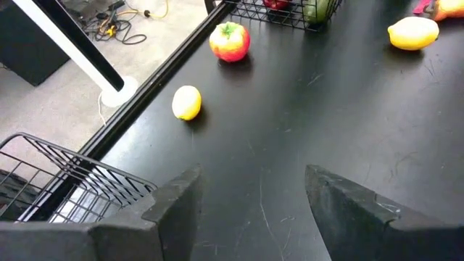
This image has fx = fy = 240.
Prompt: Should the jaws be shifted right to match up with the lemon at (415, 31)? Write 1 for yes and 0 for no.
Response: 1

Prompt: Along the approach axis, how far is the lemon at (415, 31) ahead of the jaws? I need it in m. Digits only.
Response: 0.327

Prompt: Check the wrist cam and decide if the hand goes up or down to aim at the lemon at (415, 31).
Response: up

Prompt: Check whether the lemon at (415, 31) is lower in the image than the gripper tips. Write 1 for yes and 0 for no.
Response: 0

